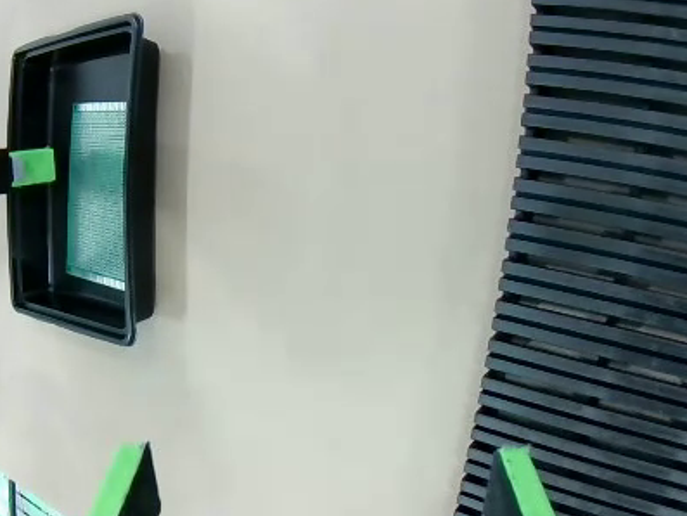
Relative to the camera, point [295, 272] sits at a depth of 12.3 in.
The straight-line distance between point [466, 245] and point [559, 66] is 3.5 in.
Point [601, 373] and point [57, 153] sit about 14.6 in from each other.
